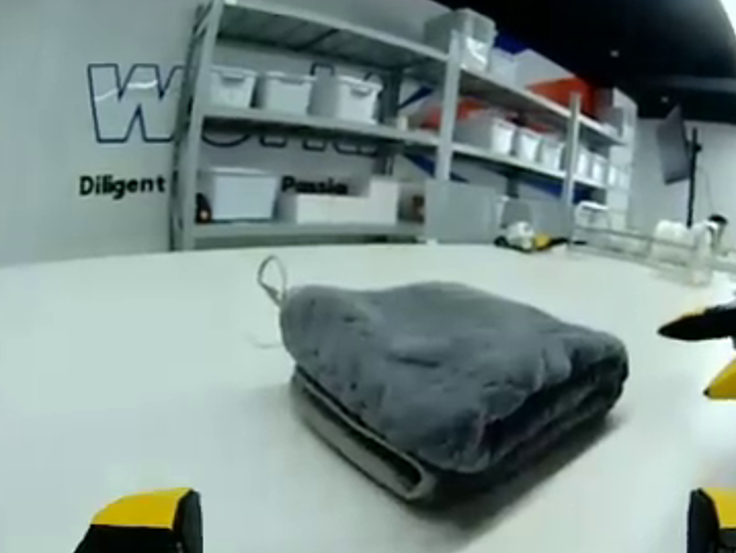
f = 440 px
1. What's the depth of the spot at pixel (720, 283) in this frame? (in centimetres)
About 100.9 cm.
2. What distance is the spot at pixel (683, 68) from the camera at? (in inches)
About 155.3 in.
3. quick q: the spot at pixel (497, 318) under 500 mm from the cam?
Yes.
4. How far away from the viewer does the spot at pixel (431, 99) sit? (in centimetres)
About 324.2 cm.
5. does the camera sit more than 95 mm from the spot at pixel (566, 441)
Yes.
